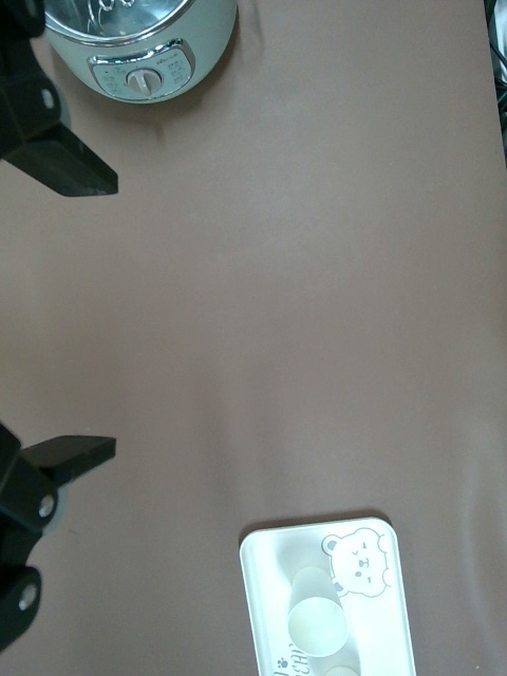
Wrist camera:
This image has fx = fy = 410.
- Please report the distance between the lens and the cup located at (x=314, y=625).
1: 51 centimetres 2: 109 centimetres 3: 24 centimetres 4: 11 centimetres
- 1: 51 centimetres
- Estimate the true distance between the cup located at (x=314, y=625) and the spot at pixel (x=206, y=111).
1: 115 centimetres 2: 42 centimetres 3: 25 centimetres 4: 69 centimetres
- 4: 69 centimetres
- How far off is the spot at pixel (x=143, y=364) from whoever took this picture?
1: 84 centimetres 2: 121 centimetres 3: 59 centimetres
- 3: 59 centimetres
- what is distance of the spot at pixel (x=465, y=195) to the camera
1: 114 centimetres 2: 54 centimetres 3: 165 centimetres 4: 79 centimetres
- 2: 54 centimetres
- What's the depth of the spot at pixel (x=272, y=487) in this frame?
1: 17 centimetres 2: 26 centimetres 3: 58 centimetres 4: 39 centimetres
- 3: 58 centimetres
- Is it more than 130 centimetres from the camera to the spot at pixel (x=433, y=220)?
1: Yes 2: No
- 2: No
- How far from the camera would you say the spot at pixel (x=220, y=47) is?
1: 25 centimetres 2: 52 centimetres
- 2: 52 centimetres
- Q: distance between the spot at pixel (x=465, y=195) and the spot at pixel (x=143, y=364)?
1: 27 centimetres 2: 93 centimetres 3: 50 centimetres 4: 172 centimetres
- 3: 50 centimetres
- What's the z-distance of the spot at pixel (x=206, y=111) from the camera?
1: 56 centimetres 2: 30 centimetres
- 1: 56 centimetres
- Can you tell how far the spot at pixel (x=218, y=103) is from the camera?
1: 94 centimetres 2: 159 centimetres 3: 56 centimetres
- 3: 56 centimetres
